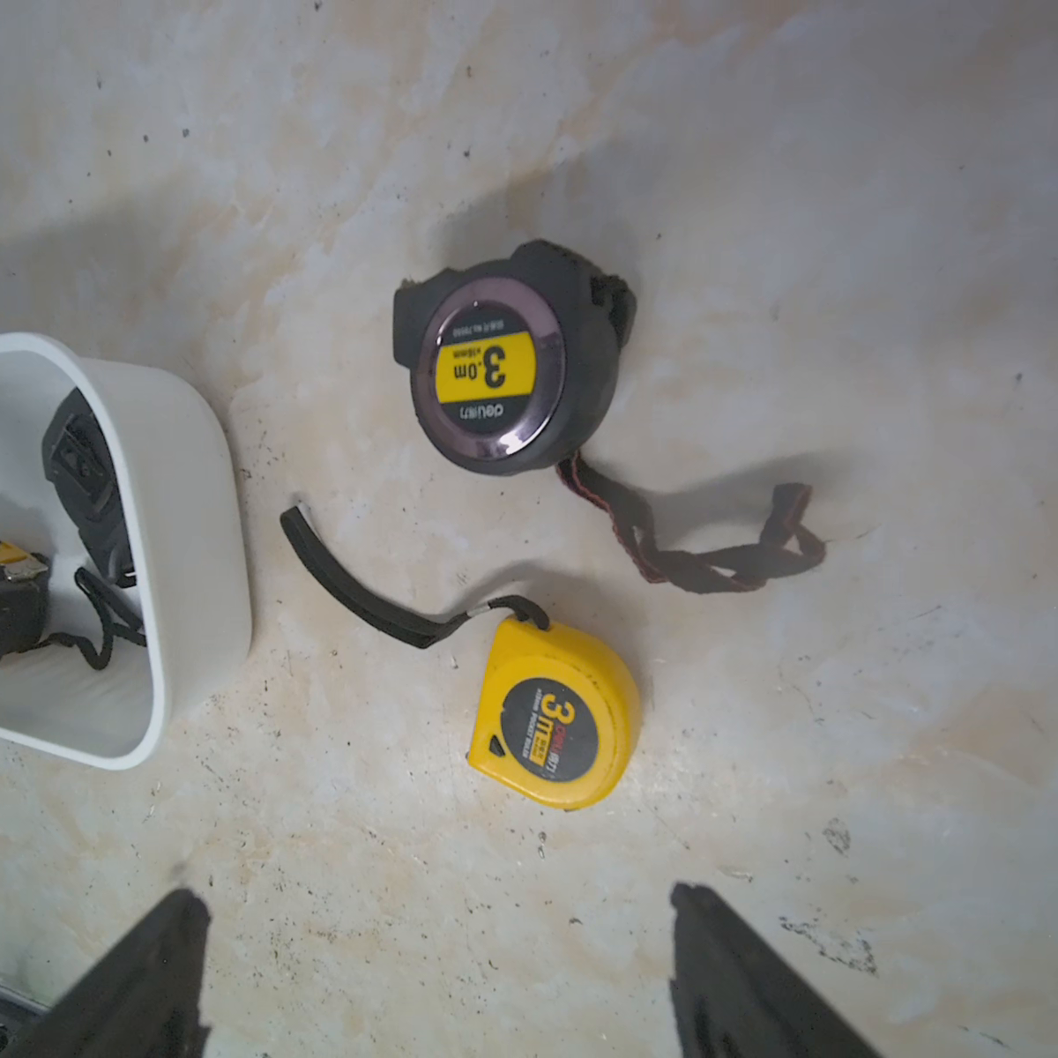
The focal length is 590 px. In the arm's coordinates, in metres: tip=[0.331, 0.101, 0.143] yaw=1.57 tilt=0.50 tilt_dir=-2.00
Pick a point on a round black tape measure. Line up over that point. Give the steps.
Round black tape measure: at (510, 332)
Spot straight below the gripper: (617, 622)
Error right in the picture ≈ -0.029 m
Error up in the picture ≈ 0.088 m
Picture right, in the arm's axes = (cos(yaw), sin(yaw)) = (cos(1.57), sin(1.57)) = (0.001, 1.000)
Picture up, in the arm's axes = (-sin(yaw), cos(yaw)) = (-1.000, 0.001)
Move = error right × picture right + error up × picture up = -0.029 × (0.001, 1.000) + 0.088 × (-1.000, 0.001) = (-0.088, -0.029) m
New position = tip + move = (0.331, 0.101) + (-0.088, -0.029) = (0.243, 0.072) m
Distance to move = √((-0.088)² + (-0.029)²) = 0.093 m
Lined up to begin with (within 0.02 m)? 0.093 ≥ 0.02, so no
